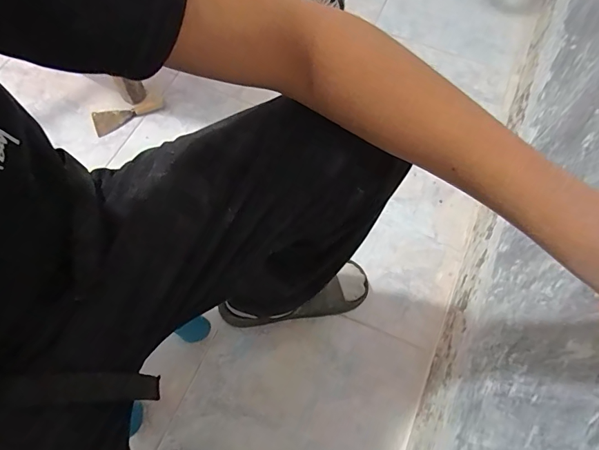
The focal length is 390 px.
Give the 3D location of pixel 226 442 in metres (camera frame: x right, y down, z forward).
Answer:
(-0.126, 0.375, 0.680)

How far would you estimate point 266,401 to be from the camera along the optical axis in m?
0.707

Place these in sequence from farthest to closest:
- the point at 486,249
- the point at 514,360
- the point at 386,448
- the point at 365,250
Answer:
1. the point at 365,250
2. the point at 486,249
3. the point at 386,448
4. the point at 514,360

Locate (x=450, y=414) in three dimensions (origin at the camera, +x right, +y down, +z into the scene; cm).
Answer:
(22.5, 28.2, 58.7)

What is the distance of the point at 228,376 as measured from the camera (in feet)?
2.348

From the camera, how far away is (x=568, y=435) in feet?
1.111

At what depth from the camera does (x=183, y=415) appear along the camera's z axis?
2.259 ft

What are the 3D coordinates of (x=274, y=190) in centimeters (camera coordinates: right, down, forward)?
(-2.4, -3.3, 37.6)

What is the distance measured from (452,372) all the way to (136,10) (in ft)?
2.152

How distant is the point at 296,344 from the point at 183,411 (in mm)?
230

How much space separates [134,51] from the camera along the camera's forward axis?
259mm

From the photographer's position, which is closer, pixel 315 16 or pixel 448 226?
pixel 315 16

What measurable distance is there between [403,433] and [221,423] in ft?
1.049

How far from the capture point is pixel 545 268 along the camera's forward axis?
50.7cm

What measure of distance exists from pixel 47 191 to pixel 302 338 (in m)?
0.525

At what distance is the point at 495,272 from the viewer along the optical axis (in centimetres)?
65.3

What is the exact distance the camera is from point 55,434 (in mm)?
329

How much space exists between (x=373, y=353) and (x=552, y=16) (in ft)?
3.444

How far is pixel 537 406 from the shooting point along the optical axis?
39.8 centimetres

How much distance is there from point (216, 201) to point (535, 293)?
412 mm

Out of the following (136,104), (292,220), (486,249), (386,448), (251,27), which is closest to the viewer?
(251,27)

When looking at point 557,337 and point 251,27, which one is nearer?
point 251,27

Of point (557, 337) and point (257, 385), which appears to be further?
point (257, 385)
